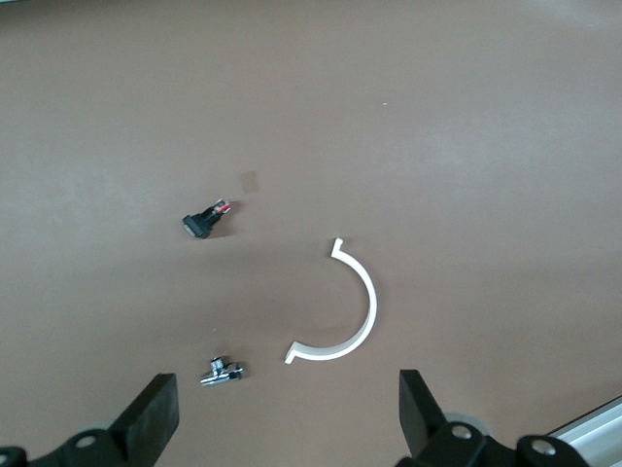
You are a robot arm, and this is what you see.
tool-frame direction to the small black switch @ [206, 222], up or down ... up
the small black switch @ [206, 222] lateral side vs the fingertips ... left
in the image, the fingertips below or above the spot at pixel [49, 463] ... above
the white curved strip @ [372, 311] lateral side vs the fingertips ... right
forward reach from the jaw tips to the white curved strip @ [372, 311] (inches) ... 14
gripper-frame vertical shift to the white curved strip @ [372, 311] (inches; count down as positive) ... 3
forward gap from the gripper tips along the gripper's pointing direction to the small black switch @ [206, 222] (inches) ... 14
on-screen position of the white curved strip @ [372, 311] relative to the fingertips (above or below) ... above
